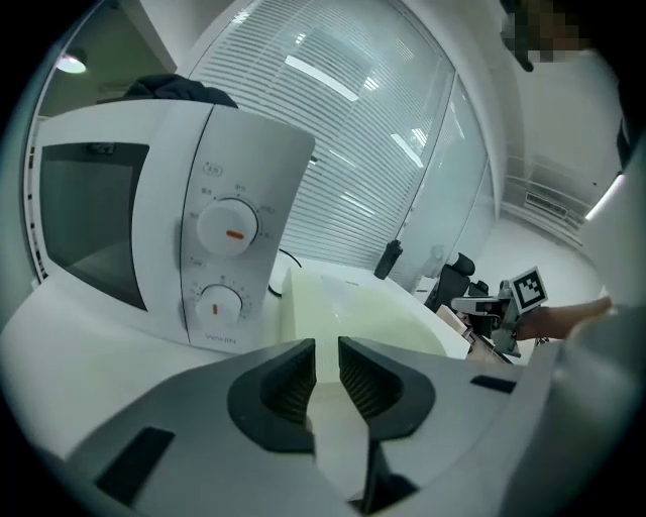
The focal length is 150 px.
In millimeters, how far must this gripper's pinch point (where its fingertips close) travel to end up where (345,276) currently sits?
515

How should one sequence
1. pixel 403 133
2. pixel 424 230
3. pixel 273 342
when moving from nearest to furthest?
pixel 273 342, pixel 403 133, pixel 424 230

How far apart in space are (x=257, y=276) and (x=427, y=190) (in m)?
1.041

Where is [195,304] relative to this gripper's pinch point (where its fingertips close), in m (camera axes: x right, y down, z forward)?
(-0.127, -0.014, 0.001)

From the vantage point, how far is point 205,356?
0.143 meters

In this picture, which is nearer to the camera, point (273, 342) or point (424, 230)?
point (273, 342)

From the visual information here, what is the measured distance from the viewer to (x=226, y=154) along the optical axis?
0.261 feet

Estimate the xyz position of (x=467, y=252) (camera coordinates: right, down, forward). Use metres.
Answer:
(2.067, -0.124, 1.739)

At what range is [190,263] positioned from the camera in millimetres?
98

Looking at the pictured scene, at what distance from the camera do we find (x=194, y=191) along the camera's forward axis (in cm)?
8.1

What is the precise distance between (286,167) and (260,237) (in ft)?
0.181

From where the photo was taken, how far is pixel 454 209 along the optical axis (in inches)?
40.92

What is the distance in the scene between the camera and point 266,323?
0.254 m

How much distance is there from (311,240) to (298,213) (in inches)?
4.96

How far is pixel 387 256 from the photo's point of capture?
0.745 m

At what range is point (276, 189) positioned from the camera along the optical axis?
0.328 ft

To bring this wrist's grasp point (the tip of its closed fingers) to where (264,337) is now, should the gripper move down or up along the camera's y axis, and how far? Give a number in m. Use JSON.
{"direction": "down", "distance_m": 0.072}

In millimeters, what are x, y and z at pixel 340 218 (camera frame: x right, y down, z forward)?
(64, -183, 634)

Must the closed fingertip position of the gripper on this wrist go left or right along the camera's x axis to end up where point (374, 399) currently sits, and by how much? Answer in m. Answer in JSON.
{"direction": "right", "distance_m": 0.018}

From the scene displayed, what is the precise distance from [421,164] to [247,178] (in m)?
0.958

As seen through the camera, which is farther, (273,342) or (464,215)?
(464,215)

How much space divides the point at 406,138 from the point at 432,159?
0.257 meters

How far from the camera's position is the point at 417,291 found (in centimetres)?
98.4

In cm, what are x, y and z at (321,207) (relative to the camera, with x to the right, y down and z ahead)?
(-1.6, -21.1, 57.6)

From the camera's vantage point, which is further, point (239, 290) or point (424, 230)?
point (424, 230)

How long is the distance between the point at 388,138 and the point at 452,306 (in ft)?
2.300

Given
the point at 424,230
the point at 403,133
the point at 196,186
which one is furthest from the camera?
the point at 424,230
